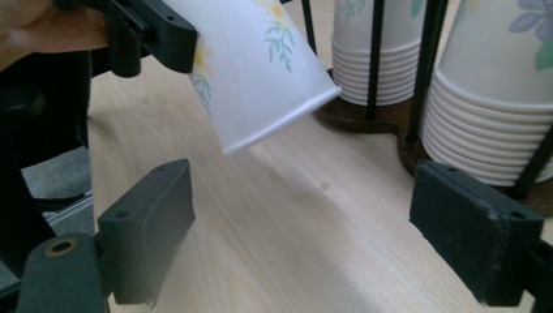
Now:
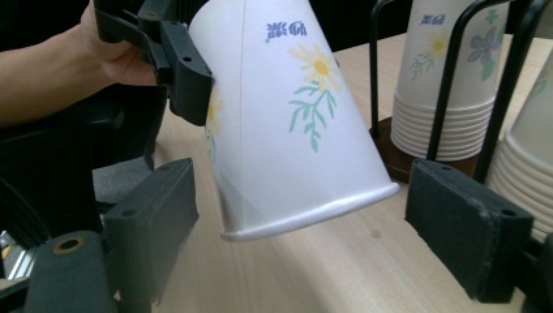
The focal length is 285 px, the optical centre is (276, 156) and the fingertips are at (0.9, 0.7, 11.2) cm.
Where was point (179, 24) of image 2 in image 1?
out of view
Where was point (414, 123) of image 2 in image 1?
[352, 69]
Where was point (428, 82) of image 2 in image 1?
[361, 25]
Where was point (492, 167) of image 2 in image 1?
[425, 104]
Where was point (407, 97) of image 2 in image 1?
[343, 43]
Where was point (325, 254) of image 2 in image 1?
[277, 213]
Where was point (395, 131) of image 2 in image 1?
[336, 80]
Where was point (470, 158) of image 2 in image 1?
[406, 100]
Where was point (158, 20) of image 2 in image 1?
out of view
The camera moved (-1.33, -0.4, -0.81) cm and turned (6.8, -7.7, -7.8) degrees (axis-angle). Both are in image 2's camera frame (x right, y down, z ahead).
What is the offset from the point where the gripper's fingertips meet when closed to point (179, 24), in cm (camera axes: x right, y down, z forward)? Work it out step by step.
In image 1: out of view, so can't triangulate
Estimated depth ~ 11.0 cm
Right of the camera = (x - centre x) * depth / focal length = (179 - 276) * 11.0 / 285 = -3.7 cm
Down from the camera = (y - centre y) * depth / focal length = (24 - 156) * 11.0 / 285 = -5.1 cm
From the fingertips = (right, down, depth) - fingertips = (-3.7, -5.1, 11.0) - (0.9, 0.7, 11.2) = (-4.6, -5.8, -0.2) cm
Would closing now pinch that exact spot? no
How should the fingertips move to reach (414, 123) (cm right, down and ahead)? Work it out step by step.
In image 1: (352, 69)
Lens distortion: small
With the camera's turn undone = (352, 69) rotated by (-6.8, 7.7, 7.8) degrees = (401, 115)
Disparity in x = 401 - 414 = -13 px
Pixels from centre = 401 - 276 = 125 px
Depth = (focal length * move right - pixels from centre * move ahead) / disparity = (285 * (-1.33) - 125 * (-0.81)) / (-13) = (-379.05 - (-101.25)) / (-13) = -277.8 / (-13) = 21.4 cm
Right of the camera = (x - centre x) * depth / focal length = (414 - 276) * 21.4 / 285 = 10.4 cm
Down from the camera = (y - centre y) * depth / focal length = (123 - 156) * 21.4 / 285 = -2.5 cm
From the fingertips = (right, down, depth) - fingertips = (10.4, -2.5, 21.4) - (0.9, 0.7, 11.2) = (9.5, -3.2, 10.2) cm
Would closing now pinch that exact spot? no
